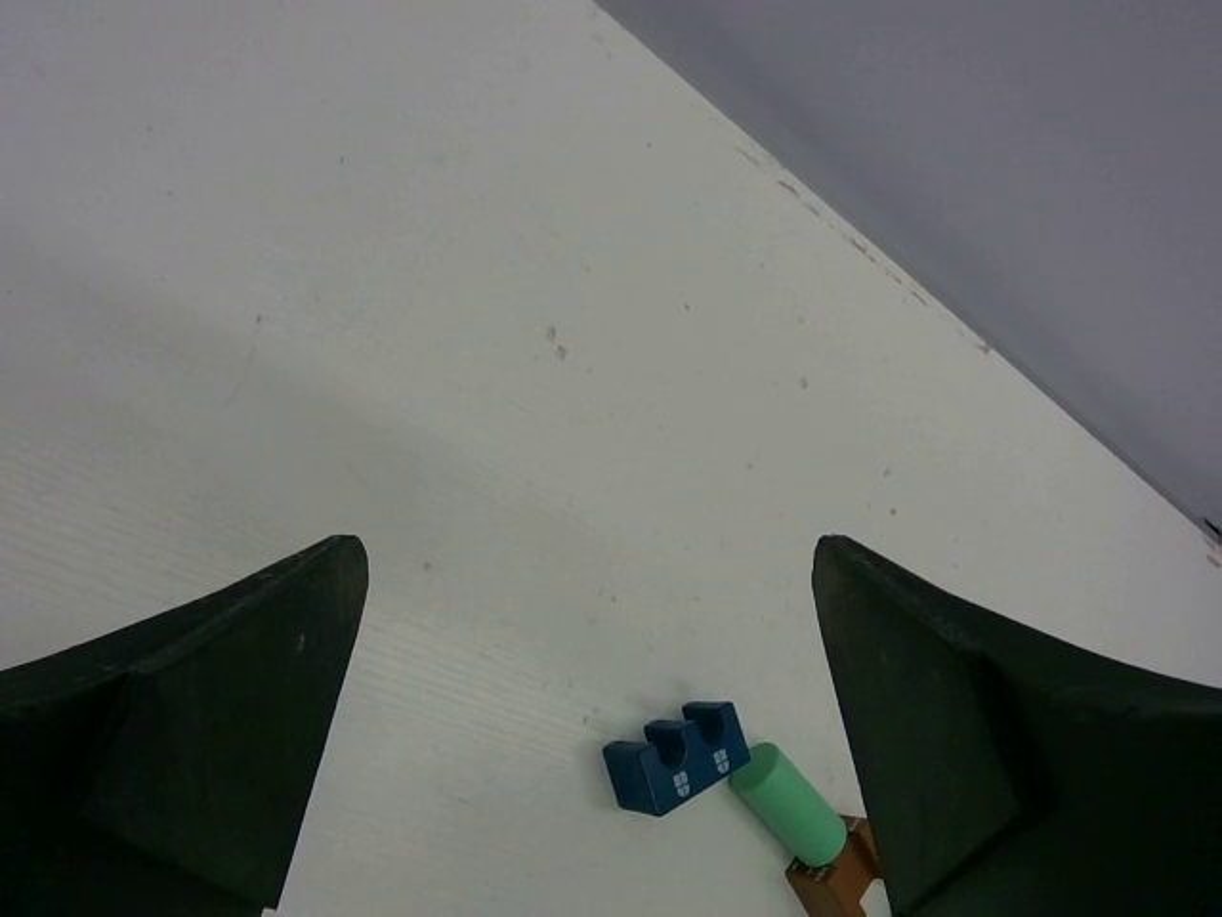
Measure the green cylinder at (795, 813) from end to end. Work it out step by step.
Actual span ≈ 6.3 cm
Edge pixels: (750, 762), (834, 856)
Span in the image = √((834 - 750)² + (856 - 762)²) = 126 px
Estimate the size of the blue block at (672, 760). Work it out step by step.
Actual span ≈ 6.4 cm
Edge pixels: (615, 789), (740, 727)
Span in the image = √((740 - 615)² + (789 - 727)²) = 140 px
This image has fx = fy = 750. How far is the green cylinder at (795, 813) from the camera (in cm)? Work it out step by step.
Distance from the camera = focal length × actual span / span in the image = 750 × 6.3 / 126 = 37.5 cm
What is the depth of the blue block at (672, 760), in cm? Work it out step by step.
Distance from the camera = focal length × actual span / span in the image = 750 × 6.4 / 140 = 34.3 cm
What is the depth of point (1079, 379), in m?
0.691
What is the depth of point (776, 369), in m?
0.472
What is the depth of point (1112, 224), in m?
0.558
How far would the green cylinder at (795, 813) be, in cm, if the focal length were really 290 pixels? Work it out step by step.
Distance from the camera = focal length × actual span / span in the image = 290 × 6.3 / 126 = 14.5 cm
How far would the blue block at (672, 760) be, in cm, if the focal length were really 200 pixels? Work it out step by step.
Distance from the camera = focal length × actual span / span in the image = 200 × 6.4 / 140 = 9.1 cm
